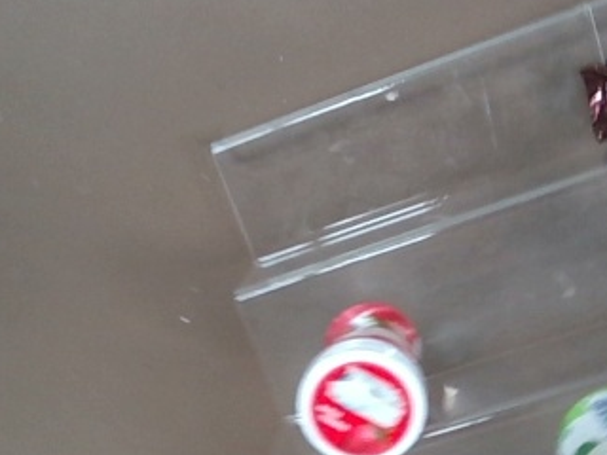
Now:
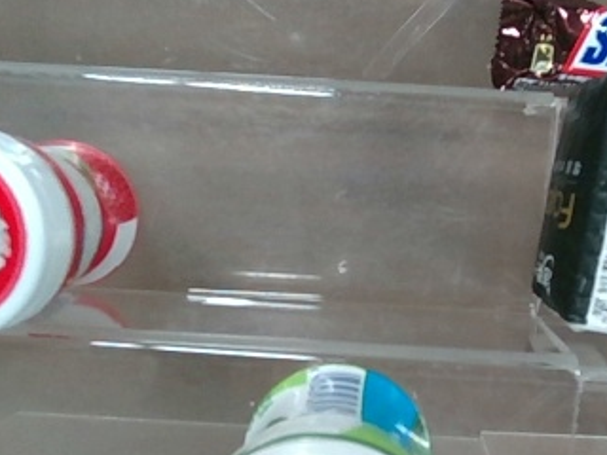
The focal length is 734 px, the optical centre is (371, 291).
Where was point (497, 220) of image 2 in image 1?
out of view
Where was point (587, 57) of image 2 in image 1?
out of view
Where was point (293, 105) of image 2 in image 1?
[484, 227]
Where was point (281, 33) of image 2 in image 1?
[432, 156]
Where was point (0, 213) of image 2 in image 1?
[392, 386]
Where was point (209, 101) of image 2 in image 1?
[432, 247]
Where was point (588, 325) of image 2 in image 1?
out of view
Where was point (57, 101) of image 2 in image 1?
[342, 284]
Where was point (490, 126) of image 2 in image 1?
out of view
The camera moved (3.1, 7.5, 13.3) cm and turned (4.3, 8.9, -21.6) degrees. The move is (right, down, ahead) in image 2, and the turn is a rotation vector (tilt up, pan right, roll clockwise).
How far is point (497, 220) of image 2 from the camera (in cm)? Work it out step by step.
In image 1: out of view, so can't triangulate
Depth ≈ 26.9 cm
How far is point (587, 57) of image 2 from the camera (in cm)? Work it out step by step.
In image 1: out of view, so can't triangulate
Depth ≈ 29.3 cm
